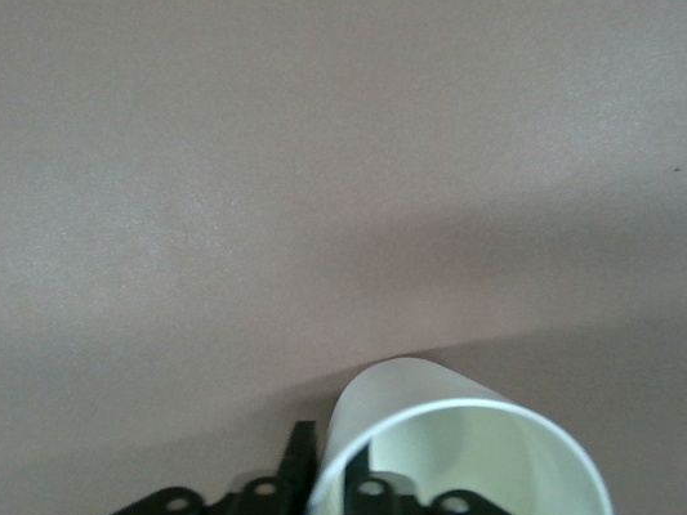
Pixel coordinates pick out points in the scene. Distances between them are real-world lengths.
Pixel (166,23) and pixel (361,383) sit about 15.4 centimeters from each other.
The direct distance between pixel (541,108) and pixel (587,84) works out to 2.0 centimeters.
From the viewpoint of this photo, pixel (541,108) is 19.2 centimeters away.
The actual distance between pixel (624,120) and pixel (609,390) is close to 10.8 centimeters.
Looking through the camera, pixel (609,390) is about 19.6 centimeters away.
